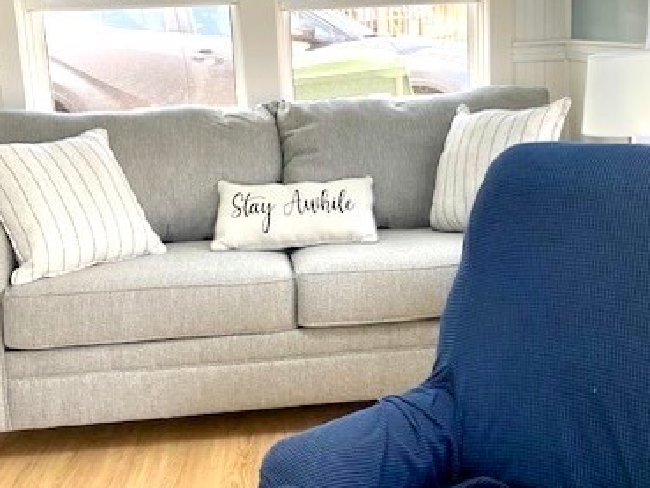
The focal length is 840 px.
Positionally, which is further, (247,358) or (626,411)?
(247,358)

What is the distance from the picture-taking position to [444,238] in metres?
2.56

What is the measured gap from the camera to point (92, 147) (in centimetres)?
266

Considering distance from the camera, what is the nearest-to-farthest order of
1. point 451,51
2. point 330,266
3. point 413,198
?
point 330,266 → point 413,198 → point 451,51

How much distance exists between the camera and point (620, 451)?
134cm

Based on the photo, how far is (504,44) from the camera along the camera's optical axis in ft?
10.8

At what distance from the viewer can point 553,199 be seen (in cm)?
150

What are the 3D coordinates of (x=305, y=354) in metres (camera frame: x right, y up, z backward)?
(-0.05, -0.31, -2.42)

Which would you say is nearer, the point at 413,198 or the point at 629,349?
the point at 629,349

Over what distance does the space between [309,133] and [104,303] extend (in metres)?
0.92

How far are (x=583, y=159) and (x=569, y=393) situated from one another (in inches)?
16.6

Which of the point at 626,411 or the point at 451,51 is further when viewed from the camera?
the point at 451,51

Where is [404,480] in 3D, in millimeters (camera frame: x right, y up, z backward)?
(131, -384, -1402)

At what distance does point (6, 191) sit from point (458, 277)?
1.43 metres

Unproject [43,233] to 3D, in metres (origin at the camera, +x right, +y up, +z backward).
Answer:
(-0.78, 0.03, -2.38)

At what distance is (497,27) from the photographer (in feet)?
10.7

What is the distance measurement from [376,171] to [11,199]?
3.71 ft

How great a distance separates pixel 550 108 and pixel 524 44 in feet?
2.57

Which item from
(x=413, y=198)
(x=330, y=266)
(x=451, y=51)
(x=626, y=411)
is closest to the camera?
(x=626, y=411)

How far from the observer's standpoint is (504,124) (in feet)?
8.65

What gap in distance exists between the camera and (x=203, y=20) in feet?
10.7

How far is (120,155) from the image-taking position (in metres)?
2.79

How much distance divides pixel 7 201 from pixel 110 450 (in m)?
0.77
